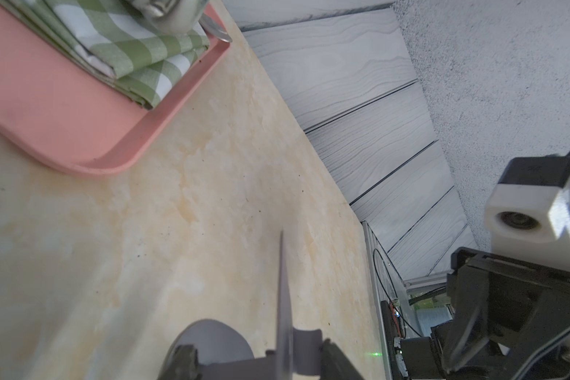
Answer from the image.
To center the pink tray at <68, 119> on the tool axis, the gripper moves 9.8 cm to the left and 7.1 cm up.
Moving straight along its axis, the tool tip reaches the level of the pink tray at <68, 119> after 7.5 cm.
